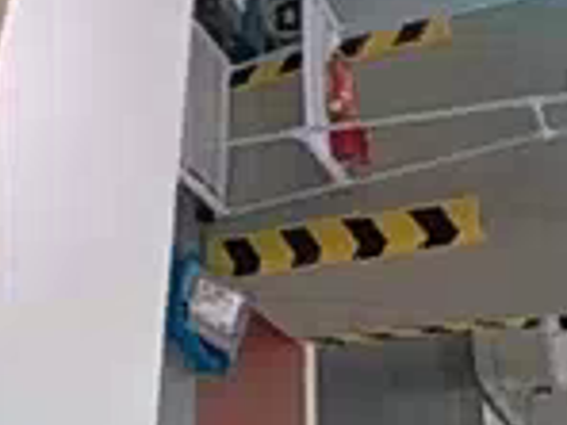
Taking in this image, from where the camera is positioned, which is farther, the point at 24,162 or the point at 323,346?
the point at 323,346

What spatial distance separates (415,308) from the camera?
2764 millimetres

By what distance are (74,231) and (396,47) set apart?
2177 mm

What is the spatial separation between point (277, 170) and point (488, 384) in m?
4.823

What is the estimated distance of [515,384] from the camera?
6.826 m

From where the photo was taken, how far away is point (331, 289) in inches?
103.92

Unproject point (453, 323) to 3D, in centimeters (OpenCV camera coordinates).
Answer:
(56.2, 36.8, 290.6)

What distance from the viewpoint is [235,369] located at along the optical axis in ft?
8.670

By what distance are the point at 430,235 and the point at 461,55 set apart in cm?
56.6

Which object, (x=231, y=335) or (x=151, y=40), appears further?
(x=231, y=335)

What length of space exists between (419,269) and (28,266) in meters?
2.099

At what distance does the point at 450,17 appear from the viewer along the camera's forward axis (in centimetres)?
254.3

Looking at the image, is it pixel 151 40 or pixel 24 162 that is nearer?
pixel 24 162

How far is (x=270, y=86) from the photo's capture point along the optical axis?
267.3 centimetres

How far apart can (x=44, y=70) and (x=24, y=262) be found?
12.7 centimetres

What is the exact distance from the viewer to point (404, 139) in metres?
2.398

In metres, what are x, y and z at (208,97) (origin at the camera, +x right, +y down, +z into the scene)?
(-0.236, -0.357, 2.544)

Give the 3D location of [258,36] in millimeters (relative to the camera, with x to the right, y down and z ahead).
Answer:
(-91, -605, 2815)

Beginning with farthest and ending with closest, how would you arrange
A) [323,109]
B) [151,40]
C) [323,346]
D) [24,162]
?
[323,346] → [323,109] → [151,40] → [24,162]

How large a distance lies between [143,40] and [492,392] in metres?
6.658

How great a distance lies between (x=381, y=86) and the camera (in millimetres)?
2546

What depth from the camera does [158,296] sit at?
1.945 ft

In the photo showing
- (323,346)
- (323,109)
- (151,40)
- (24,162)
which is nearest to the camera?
(24,162)
